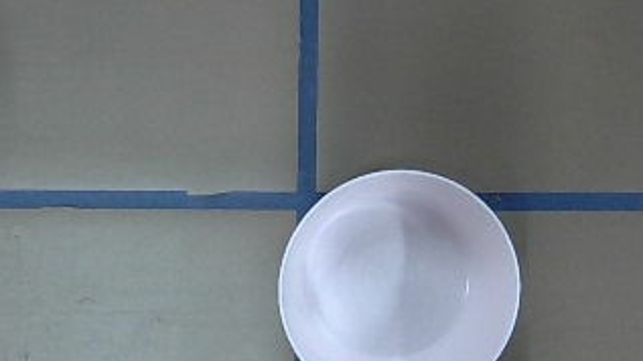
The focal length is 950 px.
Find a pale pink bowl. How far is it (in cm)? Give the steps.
Position in the image: (400, 291)
Opposite edges: (278, 291), (522, 291)
Apparent size = 522 - 278 = 244 px
Actual size ~ 12.1 cm
Distance = focal length * actual size / apparent size = 950 * 12.1 / 244 = 47.1 cm
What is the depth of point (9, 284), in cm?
51.4
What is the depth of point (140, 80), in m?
0.500
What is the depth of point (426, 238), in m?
0.504
